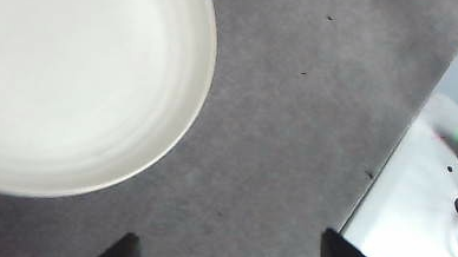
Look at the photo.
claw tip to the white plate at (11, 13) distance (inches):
9.3
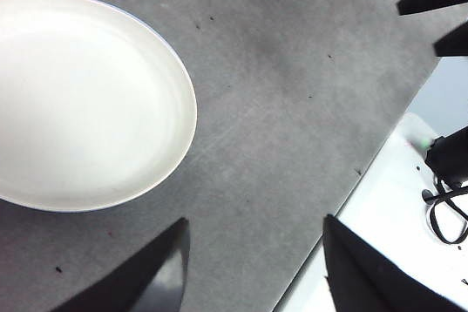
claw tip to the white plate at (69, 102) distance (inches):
10.8
